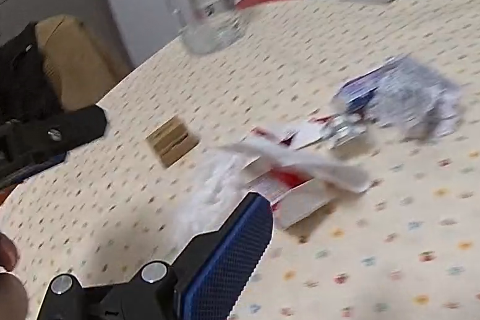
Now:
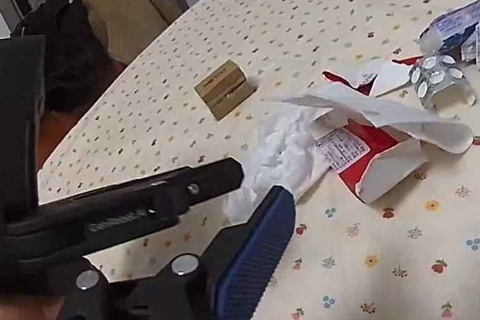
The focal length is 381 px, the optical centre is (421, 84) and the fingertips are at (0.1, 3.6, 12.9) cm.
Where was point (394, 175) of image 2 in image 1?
[305, 209]
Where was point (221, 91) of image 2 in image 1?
[168, 142]
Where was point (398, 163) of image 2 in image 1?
[308, 200]
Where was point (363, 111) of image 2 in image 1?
[284, 158]
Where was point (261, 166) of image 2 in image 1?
[202, 204]
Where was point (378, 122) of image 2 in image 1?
[296, 168]
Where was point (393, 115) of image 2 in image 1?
[307, 163]
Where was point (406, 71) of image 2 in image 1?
[320, 128]
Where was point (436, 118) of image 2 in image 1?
[341, 165]
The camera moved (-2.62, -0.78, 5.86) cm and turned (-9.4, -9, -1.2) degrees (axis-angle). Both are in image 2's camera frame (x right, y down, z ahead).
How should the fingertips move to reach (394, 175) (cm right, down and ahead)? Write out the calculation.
In image 1: (305, 209)
Lens distortion: too large to triangulate
Depth by eye ≈ 20.0 cm
Right of the camera = (x - centre x) * depth / focal length = (394 - 421) * 20.0 / 381 = -1.4 cm
Down from the camera = (y - centre y) * depth / focal length = (175 - 84) * 20.0 / 381 = 4.8 cm
From the fingertips = (right, down, depth) - fingertips = (-1.4, 4.8, 20.0) - (0.1, 3.6, 12.9) = (-1.5, 1.2, 7.1) cm
Between the fingers? no
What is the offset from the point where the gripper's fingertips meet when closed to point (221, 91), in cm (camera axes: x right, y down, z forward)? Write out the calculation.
In image 1: (168, 142)
Lens distortion: too large to triangulate
Depth by eye ≈ 30.5 cm
Right of the camera ≈ -17.7 cm
Down from the camera ≈ 0.6 cm
From the fingertips = (right, down, depth) - fingertips = (-17.7, 0.6, 30.5) - (0.1, 3.6, 12.9) = (-17.8, -3.0, 17.6) cm
Between the fingers? no
